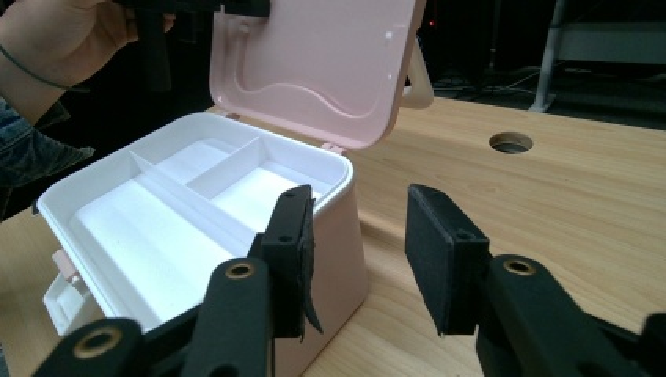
Operator: I'd like the distance from the camera to the spot at (266, 206).
[A] 507 millimetres [B] 124 millimetres [C] 251 millimetres
Robot: C
Operator: Find the distance between the spot at (285, 172) and the camera.
[A] 159 millimetres [B] 91 millimetres [C] 279 millimetres [D] 52 millimetres
Robot: C
Operator: What's the camera's distance to the spot at (305, 178)?
[A] 575 millimetres [B] 265 millimetres [C] 122 millimetres [D] 1246 millimetres
Robot: B
Operator: Say which is more distant from the camera: the spot at (79, 289) or the spot at (358, 106).
[A] the spot at (358, 106) [B] the spot at (79, 289)
Robot: A
Operator: what is distance of the spot at (446, 47) to the camera
[A] 4428 millimetres [B] 2024 millimetres
Robot: B
Operator: From this vantage point, how far off is the spot at (607, 285)?
[A] 265 millimetres [B] 161 millimetres
Robot: A
Operator: Measure the straight-line distance from the spot at (607, 285) to the spot at (446, 47).
[A] 1446 millimetres [B] 2036 millimetres
Robot: B
